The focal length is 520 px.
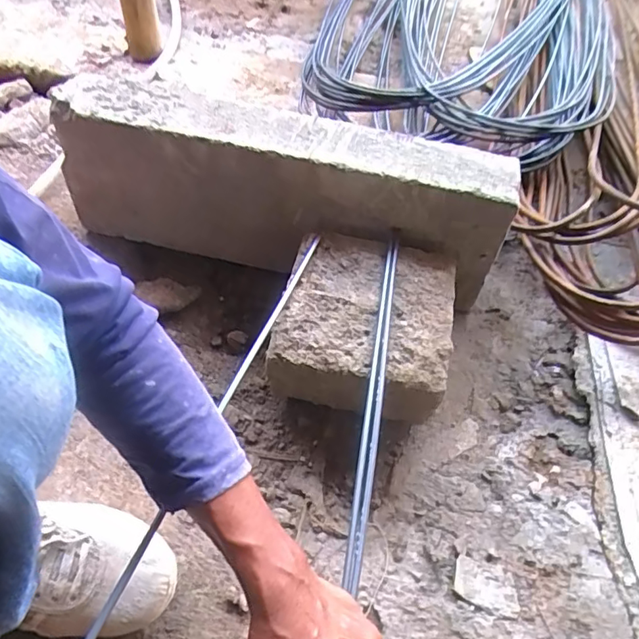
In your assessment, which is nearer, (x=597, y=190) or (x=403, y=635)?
(x=403, y=635)

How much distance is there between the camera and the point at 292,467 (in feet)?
2.02

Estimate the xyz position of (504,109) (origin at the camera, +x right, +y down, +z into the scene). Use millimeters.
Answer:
(383, -435, 1070)

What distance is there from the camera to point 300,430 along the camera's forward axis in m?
0.65

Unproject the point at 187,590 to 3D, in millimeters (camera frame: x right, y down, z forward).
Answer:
(-130, 267, 510)

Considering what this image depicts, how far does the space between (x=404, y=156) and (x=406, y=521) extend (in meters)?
0.43

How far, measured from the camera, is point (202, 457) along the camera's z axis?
379 millimetres

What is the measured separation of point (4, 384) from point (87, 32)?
4.063ft

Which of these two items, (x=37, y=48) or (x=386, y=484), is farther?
(x=37, y=48)

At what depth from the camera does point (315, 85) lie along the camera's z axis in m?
0.95

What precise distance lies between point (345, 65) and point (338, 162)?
0.78 m

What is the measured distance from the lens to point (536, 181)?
84.4 cm

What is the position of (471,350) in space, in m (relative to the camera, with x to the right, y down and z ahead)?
(0.211, 0.043, 0.714)

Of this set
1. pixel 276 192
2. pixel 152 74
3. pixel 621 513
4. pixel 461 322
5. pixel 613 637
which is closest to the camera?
pixel 613 637

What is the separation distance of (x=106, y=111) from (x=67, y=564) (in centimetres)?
50.9

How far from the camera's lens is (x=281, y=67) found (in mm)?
1136

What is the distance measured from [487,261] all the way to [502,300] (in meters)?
0.14

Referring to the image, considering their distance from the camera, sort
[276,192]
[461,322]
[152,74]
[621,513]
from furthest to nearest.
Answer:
[152,74] → [461,322] → [276,192] → [621,513]

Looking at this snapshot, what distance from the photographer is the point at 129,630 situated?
45.2 centimetres

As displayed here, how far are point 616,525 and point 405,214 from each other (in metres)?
0.42

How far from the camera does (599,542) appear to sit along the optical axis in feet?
1.79

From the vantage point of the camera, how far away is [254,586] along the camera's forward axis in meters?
0.37

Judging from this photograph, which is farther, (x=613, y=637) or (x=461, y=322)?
(x=461, y=322)
